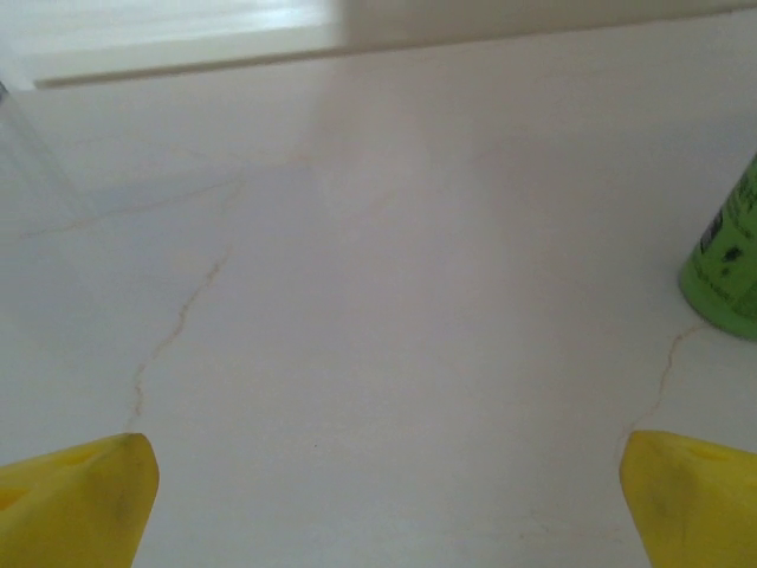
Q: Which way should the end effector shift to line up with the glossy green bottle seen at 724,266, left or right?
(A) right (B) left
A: (A) right
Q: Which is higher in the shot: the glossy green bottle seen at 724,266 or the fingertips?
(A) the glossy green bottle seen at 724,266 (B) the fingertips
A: (A) the glossy green bottle seen at 724,266
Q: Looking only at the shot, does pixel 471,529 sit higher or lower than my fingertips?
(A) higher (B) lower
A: (B) lower
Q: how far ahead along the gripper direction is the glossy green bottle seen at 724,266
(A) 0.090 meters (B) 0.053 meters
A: (A) 0.090 meters
